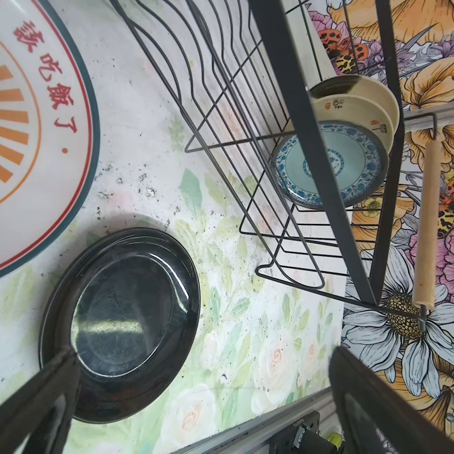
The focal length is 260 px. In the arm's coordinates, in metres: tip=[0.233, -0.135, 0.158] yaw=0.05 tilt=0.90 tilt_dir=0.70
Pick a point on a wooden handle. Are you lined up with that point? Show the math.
Wooden handle: at (425, 265)
Going straight down, the gripper lands at: (73, 297)
Gap right in the image ≈ 0.318 m
Gap up in the image ≈ 0.006 m
Image right, in the arm's axes = (cos(yaw), sin(yaw)) = (cos(0.05), sin(0.05)) = (0.999, 0.050)
Image up, in the arm's axes = (-sin(yaw), cos(yaw)) = (-0.050, 0.999)
Move = gap right × image right + gap up × image up = 0.318 × (0.999, 0.050) + 0.006 × (-0.050, 0.999) = (0.317, 0.022) m
New position = tip + move = (0.233, -0.135) + (0.317, 0.022) = (0.550, -0.113) m
Length of the move = √(0.317² + 0.022²) = 0.318 m
Lined up (within 0.02 m)? 0.318 ≥ 0.02, so no
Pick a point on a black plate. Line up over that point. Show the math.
Black plate: at (122, 309)
Going straight down, the gripper lands at: (73, 297)
Gap right in the image ≈ 0.045 m
Gap up in the image ≈ -0.020 m
Image right, in the arm's axes = (cos(yaw), sin(yaw)) = (cos(0.05), sin(0.05)) = (0.999, 0.050)
Image up, in the arm's axes = (-sin(yaw), cos(yaw)) = (-0.050, 0.999)
Move = gap right × image right + gap up × image up = 0.045 × (0.999, 0.050) + (-0.020) × (-0.050, 0.999) = (0.046, -0.018) m
New position = tip + move = (0.233, -0.135) + (0.046, -0.018) = (0.279, -0.153) m
Length of the move = √(0.046² + (-0.018)²) = 0.049 m
Lined up already (within 0.02 m)? 0.049 ≥ 0.02, so no
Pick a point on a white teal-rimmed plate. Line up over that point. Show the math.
White teal-rimmed plate: at (355, 147)
Going straight down, the gripper lands at: (73, 297)
Gap right in the image ≈ 0.315 m
Gap up in the image ≈ 0.147 m
Image right, in the arm's axes = (cos(yaw), sin(yaw)) = (cos(0.05), sin(0.05)) = (0.999, 0.050)
Image up, in the arm's axes = (-sin(yaw), cos(yaw)) = (-0.050, 0.999)
Move = gap right × image right + gap up × image up = 0.315 × (0.999, 0.050) + 0.147 × (-0.050, 0.999) = (0.307, 0.163) m
New position = tip + move = (0.233, -0.135) + (0.307, 0.163) = (0.540, 0.028) m
Length of the move = √(0.307² + 0.163²) = 0.348 m
Lined up already (within 0.02 m)? 0.348 ≥ 0.02, so no
